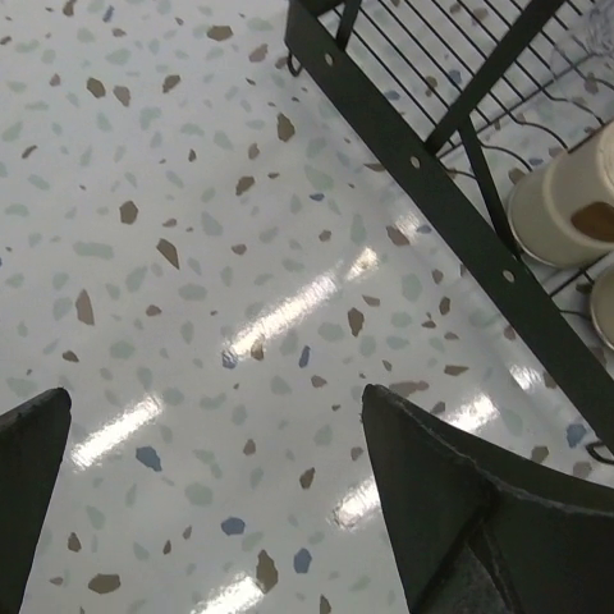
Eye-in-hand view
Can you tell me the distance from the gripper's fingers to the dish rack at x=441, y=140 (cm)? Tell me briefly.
My estimate: 23.6 cm.
